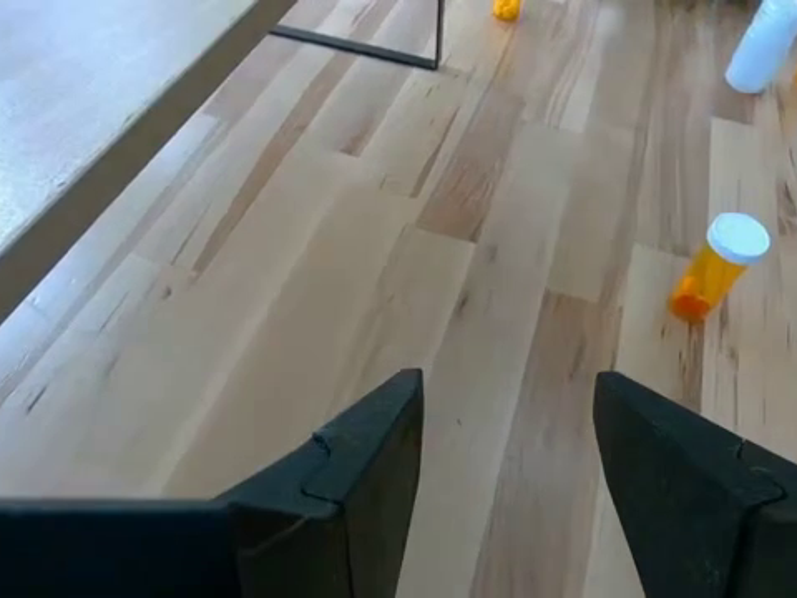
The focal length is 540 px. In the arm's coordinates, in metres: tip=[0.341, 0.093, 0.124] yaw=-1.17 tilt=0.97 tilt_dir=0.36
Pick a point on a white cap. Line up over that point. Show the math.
White cap: pixel (738, 238)
Spot straight below the gripper: (476, 546)
Error right in the picture ≈ 0.117 m
Error up in the picture ≈ 0.119 m
Picture right, in the arm's axes = (cos(yaw), sin(yaw)) = (cos(-1.17), sin(-1.17)) = (0.390, -0.921)
Picture up, in the arm's axes = (-sin(yaw), cos(yaw)) = (0.921, 0.390)
Move = error right × picture right + error up × picture up = 0.117 × (0.390, -0.921) + 0.119 × (0.921, 0.390) = (0.155, -0.061) m
New position = tip + move = (0.341, 0.093) + (0.155, -0.061) = (0.496, 0.032) m
Length of the move = √(0.155² + (-0.061)²) = 0.167 m
Lined up to begin with (within 0.02 m)? 0.167 ≥ 0.02, so no
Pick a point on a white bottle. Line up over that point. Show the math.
White bottle: pixel (762, 67)
Spot straight below the gripper: (476, 546)
Error right in the picture ≈ 0.213 m
Error up in the picture ≈ 0.323 m
Picture right, in the arm's axes = (cos(yaw), sin(yaw)) = (cos(-1.17), sin(-1.17)) = (0.390, -0.921)
Picture up, in the arm's axes = (-sin(yaw), cos(yaw)) = (0.921, 0.390)
Move = error right × picture right + error up × picture up = 0.213 × (0.390, -0.921) + 0.323 × (0.921, 0.390) = (0.381, -0.070) m
New position = tip + move = (0.341, 0.093) + (0.381, -0.070) = (0.722, 0.023) m
Length of the move = √(0.381² + (-0.070)²) = 0.387 m
Lined up to begin with (within 0.02 m)? 0.387 ≥ 0.02, so no
